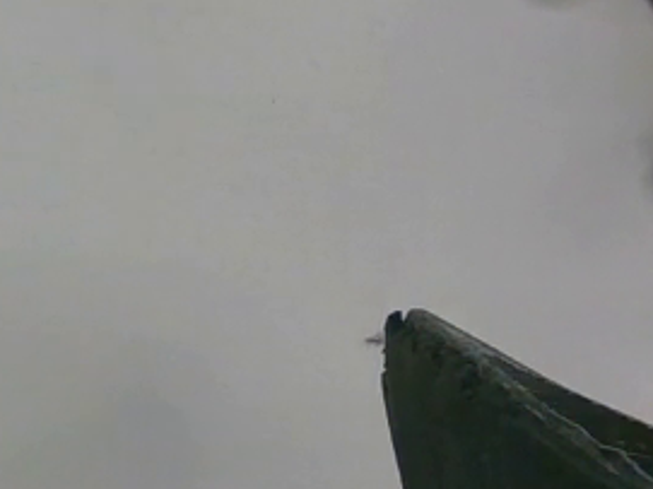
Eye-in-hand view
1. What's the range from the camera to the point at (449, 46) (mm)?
338 mm
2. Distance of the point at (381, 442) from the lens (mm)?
283 mm
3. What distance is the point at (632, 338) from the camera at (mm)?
348 mm
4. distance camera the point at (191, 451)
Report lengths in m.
0.251 m
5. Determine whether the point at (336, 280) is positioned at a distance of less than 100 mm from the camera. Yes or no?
No
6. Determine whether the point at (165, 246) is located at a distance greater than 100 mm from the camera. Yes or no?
Yes
